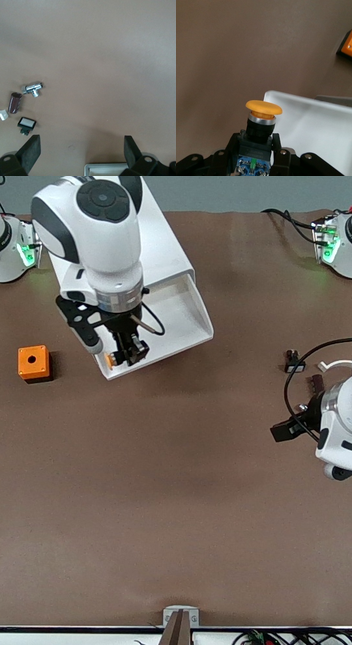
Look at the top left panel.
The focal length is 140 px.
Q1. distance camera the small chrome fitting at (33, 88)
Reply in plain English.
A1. From the viewpoint of this photo, the small chrome fitting at (33, 88) is 412 millimeters away.

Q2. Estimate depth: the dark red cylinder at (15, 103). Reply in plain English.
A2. The distance from the camera to the dark red cylinder at (15, 103) is 425 millimeters.

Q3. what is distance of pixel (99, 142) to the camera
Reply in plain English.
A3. In camera coordinates, pixel (99, 142) has a depth of 529 millimeters.

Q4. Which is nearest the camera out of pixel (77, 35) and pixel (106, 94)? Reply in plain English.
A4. Comparing how far pixel (77, 35) and pixel (106, 94) are from the camera, the nearer is pixel (77, 35).

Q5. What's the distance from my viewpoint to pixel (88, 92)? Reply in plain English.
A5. The z-distance from the camera to pixel (88, 92) is 443 millimeters.

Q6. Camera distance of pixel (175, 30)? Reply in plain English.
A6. The estimated depth of pixel (175, 30) from the camera is 374 millimeters.

